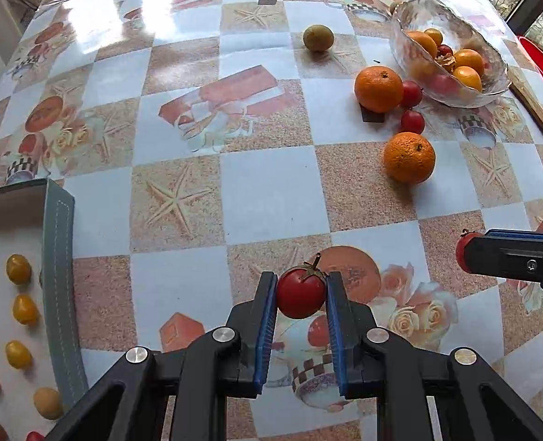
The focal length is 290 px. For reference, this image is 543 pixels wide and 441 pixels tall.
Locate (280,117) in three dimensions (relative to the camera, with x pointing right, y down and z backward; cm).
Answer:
(0.6, -7.5, -20.1)

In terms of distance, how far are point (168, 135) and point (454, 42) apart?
30.0cm

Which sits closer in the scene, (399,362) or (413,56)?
(399,362)

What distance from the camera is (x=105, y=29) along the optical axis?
229mm

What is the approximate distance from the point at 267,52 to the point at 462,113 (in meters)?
0.189

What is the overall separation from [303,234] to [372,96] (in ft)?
0.368

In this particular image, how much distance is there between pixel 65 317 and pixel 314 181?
0.634ft

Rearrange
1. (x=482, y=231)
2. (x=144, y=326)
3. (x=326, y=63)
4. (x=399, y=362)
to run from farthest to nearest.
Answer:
(x=326, y=63) > (x=482, y=231) > (x=144, y=326) > (x=399, y=362)

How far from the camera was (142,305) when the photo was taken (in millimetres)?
164

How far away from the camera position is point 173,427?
4.9cm

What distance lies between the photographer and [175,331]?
16.1 cm

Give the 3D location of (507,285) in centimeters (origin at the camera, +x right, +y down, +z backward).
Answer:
(18.9, 5.6, -17.0)

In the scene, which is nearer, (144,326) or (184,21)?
(144,326)

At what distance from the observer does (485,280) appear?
0.171 metres

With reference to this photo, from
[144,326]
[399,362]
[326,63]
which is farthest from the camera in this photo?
[326,63]

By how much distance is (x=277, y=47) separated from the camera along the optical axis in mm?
220

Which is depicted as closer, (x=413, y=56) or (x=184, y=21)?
(x=413, y=56)

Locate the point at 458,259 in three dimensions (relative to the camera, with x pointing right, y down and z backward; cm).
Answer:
(9.2, 2.1, -12.0)

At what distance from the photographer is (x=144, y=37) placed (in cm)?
22.3

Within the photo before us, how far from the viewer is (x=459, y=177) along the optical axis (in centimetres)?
19.4

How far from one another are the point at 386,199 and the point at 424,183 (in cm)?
3.7

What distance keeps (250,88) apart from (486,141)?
0.219 m

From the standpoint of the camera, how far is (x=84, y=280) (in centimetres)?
16.6
